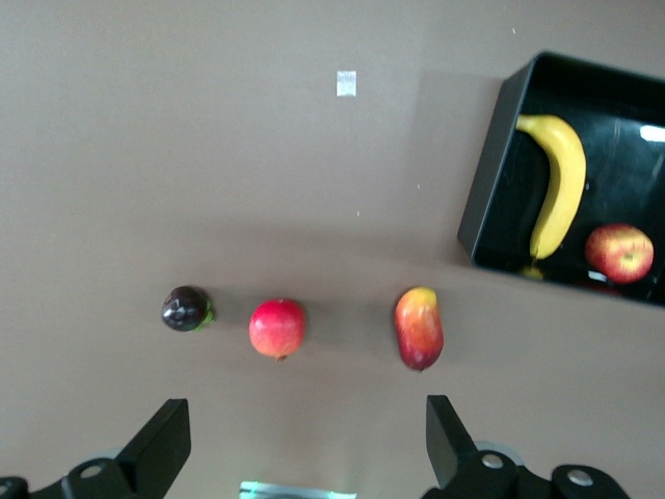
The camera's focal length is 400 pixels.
What's the z-distance of pixel (163, 161) from the camera? Tell me briefly. -> Estimated at 538 mm.
What's the z-distance of pixel (435, 138) from the camera? Tell me briefly. -> Estimated at 528 mm.
What's the z-distance of pixel (261, 255) from the camera? Tell me briefly. -> Estimated at 570 mm.
